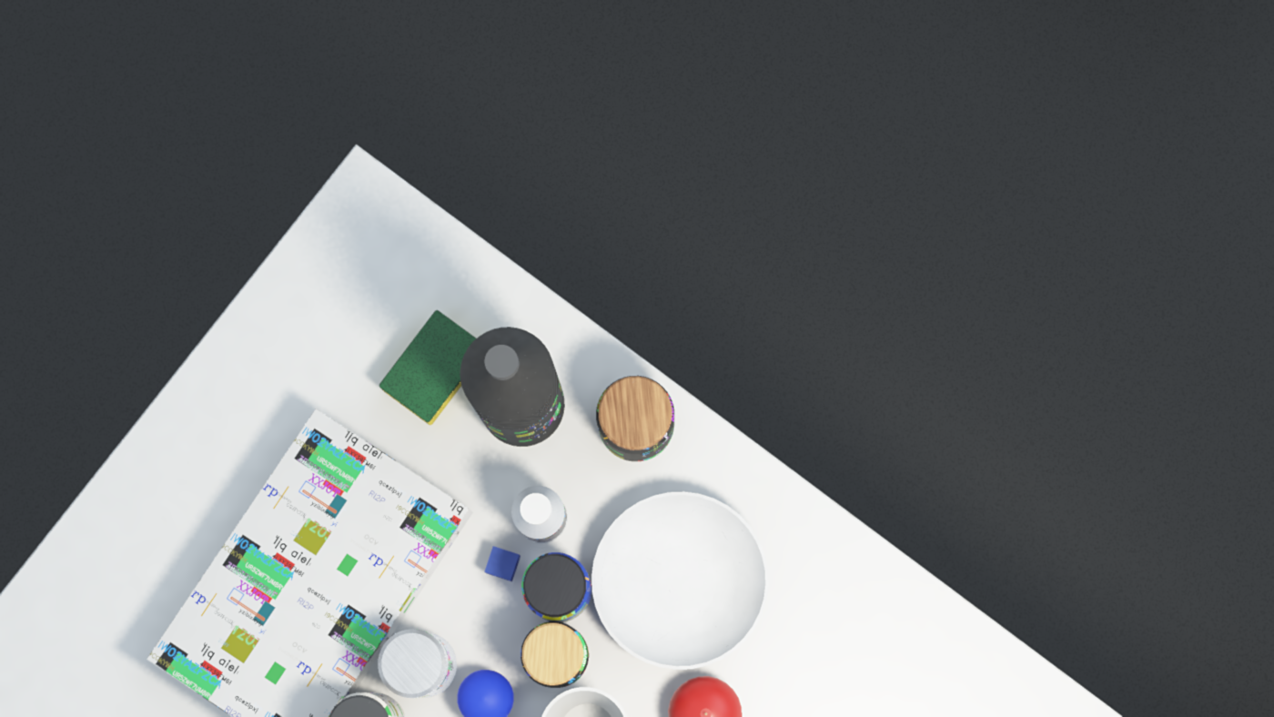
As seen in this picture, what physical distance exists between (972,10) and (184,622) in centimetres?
150.4

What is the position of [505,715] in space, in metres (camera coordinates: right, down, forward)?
(-0.131, 0.356, 2.266)

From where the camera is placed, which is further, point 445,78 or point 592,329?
point 445,78

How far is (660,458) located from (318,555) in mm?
360

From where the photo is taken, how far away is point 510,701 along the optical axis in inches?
89.20

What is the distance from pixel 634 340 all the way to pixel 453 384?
82.9 centimetres

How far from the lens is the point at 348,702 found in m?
2.175

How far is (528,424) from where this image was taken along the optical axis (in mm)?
2172

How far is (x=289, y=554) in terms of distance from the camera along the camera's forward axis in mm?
2276

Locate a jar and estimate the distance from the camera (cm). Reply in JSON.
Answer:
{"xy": [556, 587], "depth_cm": 222.2}

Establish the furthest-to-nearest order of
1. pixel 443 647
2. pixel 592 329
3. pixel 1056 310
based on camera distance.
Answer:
pixel 1056 310
pixel 592 329
pixel 443 647

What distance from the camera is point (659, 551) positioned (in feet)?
7.613

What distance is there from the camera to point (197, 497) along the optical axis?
2338 mm

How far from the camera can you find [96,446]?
3113 mm

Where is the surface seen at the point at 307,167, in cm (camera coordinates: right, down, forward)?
(-45.9, -26.5, 316.6)

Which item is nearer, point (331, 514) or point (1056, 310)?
point (331, 514)

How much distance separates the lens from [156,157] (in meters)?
3.171

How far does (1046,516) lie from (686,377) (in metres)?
0.524
